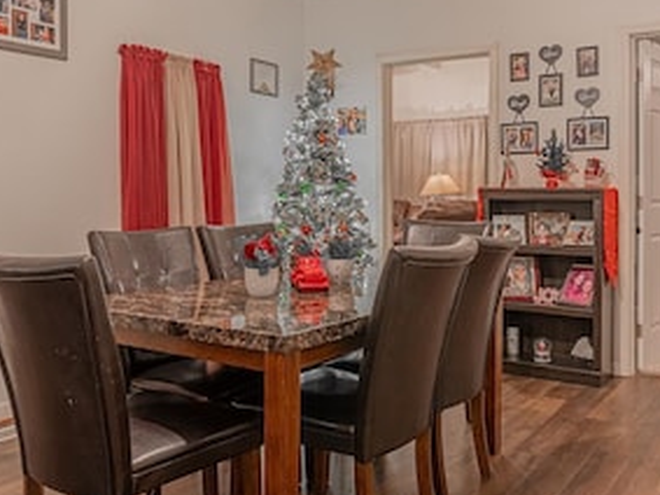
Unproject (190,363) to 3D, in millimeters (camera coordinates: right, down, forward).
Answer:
(-544, 448, 2886)

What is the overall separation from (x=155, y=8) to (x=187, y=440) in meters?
3.20

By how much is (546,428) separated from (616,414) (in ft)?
1.57

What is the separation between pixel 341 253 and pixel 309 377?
0.63m

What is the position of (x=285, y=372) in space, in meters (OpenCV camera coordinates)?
(-0.11, 0.32, 1.87)

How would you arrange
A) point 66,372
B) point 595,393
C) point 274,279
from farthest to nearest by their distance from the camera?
point 595,393 → point 274,279 → point 66,372

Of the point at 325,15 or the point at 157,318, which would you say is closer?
the point at 157,318

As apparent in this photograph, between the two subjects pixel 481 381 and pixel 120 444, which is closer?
pixel 120 444

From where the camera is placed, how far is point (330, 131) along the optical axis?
14.6 feet

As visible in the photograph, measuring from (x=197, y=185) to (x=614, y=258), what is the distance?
2.61 metres

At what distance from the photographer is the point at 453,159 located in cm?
885

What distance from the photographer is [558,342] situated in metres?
4.61

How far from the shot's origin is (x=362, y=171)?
5466 millimetres

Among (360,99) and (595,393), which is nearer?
(595,393)

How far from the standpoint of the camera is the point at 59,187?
12.7ft

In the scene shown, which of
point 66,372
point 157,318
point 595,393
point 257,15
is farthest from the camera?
point 257,15

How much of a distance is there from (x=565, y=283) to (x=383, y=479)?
2.17 metres

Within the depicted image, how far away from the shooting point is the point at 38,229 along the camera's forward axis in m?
3.79

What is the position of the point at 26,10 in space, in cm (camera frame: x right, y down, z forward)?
(-154, -121, 367)

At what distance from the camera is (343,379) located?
99.1 inches

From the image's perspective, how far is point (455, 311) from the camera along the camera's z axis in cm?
241

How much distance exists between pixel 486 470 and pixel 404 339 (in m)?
1.08

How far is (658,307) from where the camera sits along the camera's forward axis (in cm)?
475
